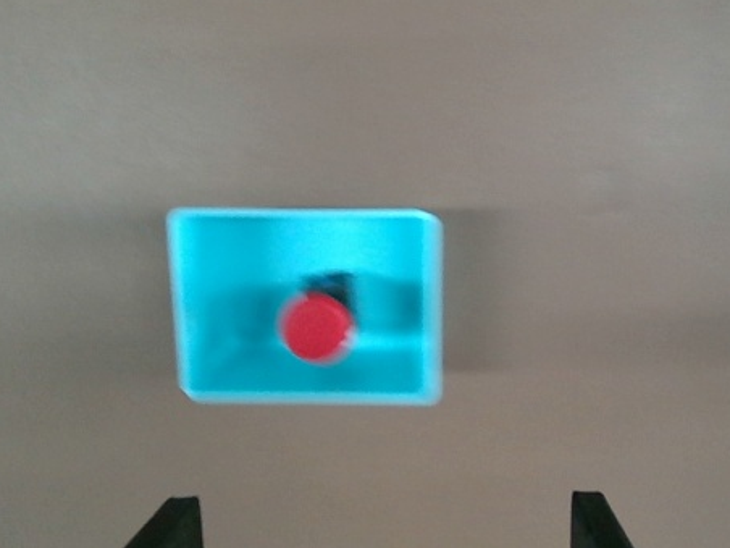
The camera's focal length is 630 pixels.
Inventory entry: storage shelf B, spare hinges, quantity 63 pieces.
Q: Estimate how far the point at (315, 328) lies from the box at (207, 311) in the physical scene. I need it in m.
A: 0.081m.
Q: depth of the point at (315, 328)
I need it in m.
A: 0.343m.
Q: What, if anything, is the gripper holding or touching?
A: The gripper isn't holding or visibly touching anything.
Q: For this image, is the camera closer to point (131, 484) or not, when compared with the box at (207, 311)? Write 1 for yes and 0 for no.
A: 0
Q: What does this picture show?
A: A blurry view from above of a bright cyan bin on a plain greyish-brown surface, with a round red-topped object inside it and two dark gripper fingertips at the bottom edge.
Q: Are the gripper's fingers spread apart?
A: Yes, they're apart.
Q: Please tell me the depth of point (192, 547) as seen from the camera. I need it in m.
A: 0.150m.
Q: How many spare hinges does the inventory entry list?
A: 63 pieces
